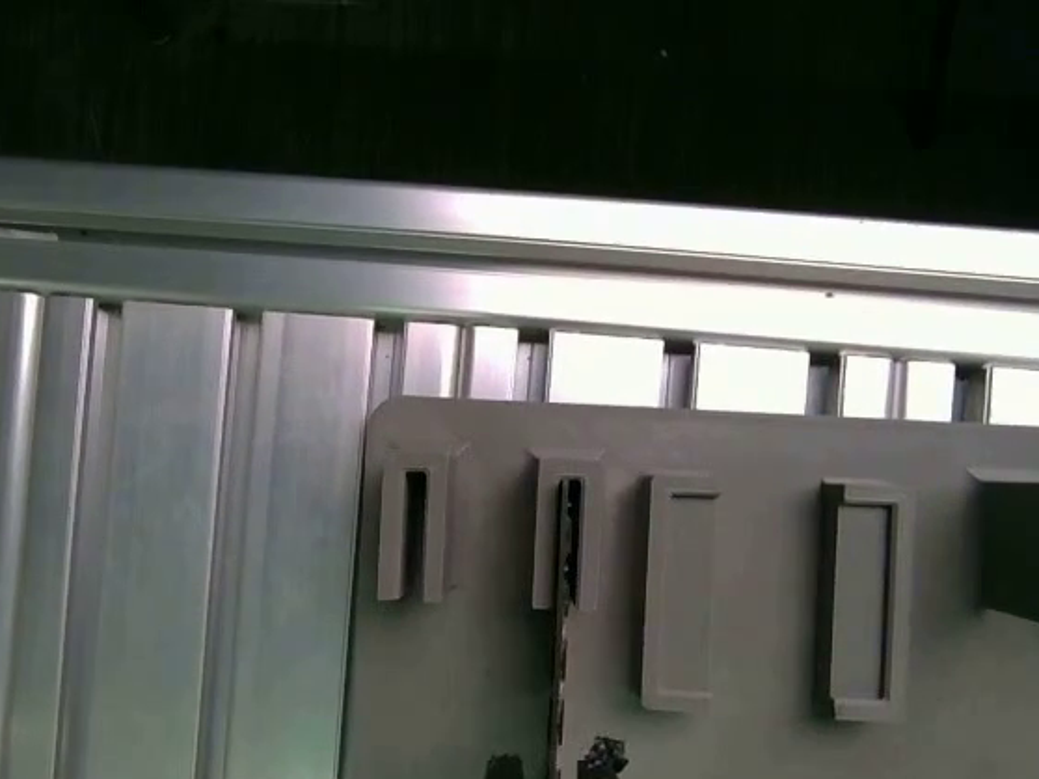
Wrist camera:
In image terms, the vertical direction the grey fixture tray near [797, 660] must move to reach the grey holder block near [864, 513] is up.
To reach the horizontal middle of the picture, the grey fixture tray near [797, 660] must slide left.
